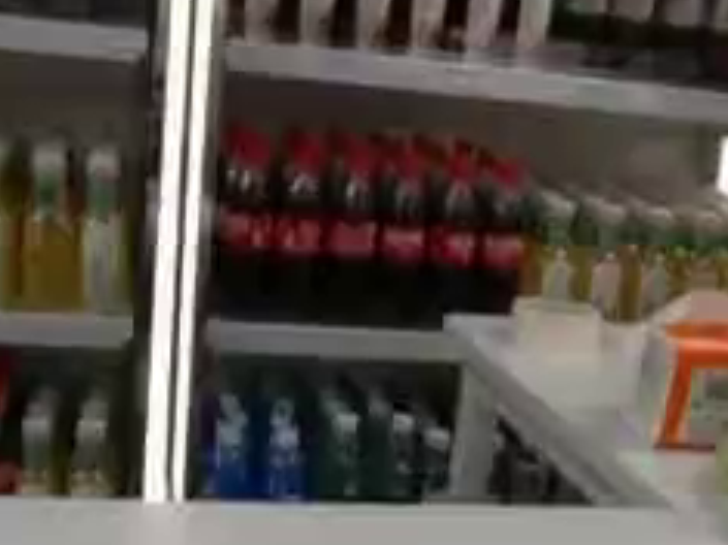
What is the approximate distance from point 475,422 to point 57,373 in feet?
2.113

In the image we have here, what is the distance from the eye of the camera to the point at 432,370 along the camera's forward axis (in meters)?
1.644

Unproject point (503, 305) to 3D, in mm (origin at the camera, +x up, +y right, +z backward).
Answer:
(-49, 194, -1454)

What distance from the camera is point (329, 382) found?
5.130ft

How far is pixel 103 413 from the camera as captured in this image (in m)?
1.383

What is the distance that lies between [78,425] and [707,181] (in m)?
1.149

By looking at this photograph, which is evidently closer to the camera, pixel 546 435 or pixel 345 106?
pixel 546 435

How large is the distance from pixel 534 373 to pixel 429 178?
1.521 ft

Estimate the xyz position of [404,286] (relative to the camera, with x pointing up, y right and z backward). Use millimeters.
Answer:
(-22, 54, -1413)

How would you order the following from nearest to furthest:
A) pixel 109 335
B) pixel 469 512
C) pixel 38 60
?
1. pixel 469 512
2. pixel 109 335
3. pixel 38 60

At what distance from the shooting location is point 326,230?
1.374 metres

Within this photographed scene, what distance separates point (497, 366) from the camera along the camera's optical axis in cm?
104.7

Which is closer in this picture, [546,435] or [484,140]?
[546,435]

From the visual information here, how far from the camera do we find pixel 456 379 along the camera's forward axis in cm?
164.2

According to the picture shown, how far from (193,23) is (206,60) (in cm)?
4.2

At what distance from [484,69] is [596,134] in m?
0.462

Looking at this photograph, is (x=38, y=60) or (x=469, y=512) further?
(x=38, y=60)

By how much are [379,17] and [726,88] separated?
0.518 meters

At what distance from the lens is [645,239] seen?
4.809ft

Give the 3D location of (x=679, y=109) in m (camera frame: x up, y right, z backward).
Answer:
(0.219, 0.433, -1.454)

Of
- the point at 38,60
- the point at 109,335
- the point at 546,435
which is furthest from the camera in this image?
the point at 38,60

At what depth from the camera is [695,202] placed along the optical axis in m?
1.602

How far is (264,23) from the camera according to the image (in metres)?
1.339
